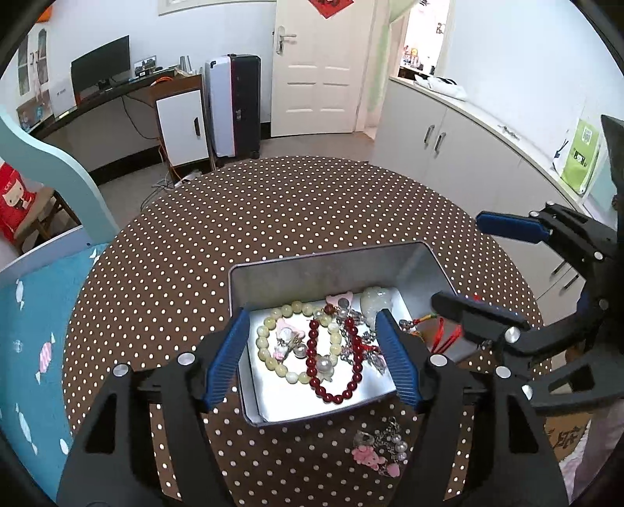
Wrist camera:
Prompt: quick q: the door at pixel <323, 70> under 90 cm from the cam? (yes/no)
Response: No.

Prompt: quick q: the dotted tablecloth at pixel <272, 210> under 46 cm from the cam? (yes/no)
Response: Yes.

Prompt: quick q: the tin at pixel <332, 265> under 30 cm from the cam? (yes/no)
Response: Yes.

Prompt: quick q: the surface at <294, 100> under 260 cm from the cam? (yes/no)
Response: Yes.

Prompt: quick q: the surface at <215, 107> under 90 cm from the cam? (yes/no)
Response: No.

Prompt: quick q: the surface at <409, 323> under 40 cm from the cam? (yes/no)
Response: Yes.

